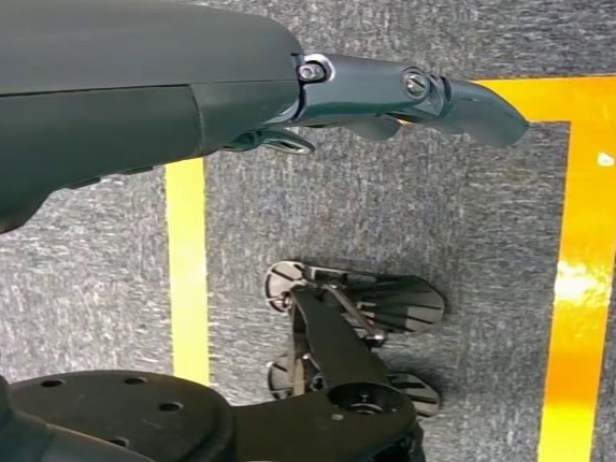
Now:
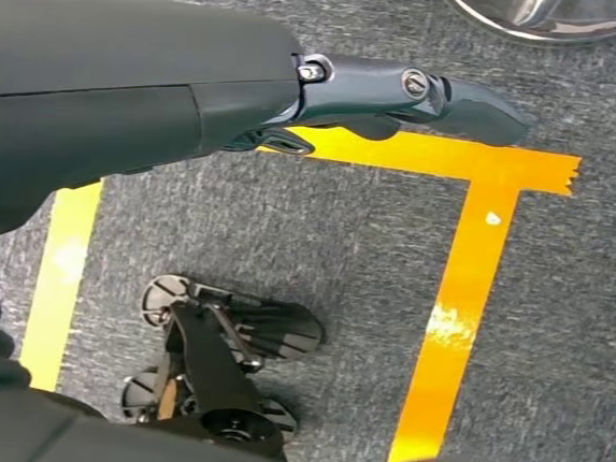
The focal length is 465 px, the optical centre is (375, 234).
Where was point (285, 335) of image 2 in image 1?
[408, 309]
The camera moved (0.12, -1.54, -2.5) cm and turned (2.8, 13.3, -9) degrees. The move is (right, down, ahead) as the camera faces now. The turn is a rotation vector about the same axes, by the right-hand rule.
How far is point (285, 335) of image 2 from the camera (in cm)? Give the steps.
Same point in image 1: (408, 309)
Lens distortion: small
With the camera's turn undone = (408, 309) rotated by (-2.8, -13.3, 9) degrees = (285, 329)
Parallax in y = 329 - 335 = -6 px, too small to triangulate
Depth by eye: about 59.4 cm
